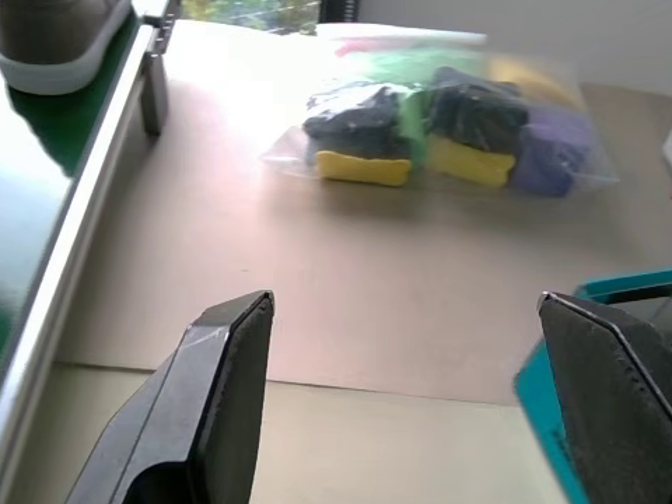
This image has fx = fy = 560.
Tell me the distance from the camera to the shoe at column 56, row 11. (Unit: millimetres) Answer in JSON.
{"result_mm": 329}
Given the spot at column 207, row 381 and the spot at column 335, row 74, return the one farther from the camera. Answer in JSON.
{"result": "spot at column 335, row 74"}
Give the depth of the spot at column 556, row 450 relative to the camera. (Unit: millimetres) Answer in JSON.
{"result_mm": 275}
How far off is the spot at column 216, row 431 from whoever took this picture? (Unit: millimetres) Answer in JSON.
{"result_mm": 65}
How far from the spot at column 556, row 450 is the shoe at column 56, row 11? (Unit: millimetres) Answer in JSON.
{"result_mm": 367}
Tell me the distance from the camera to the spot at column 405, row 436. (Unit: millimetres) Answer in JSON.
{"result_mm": 284}
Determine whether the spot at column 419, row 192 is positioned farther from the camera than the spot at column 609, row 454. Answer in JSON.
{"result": true}
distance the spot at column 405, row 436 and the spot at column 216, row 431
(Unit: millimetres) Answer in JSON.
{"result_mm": 238}
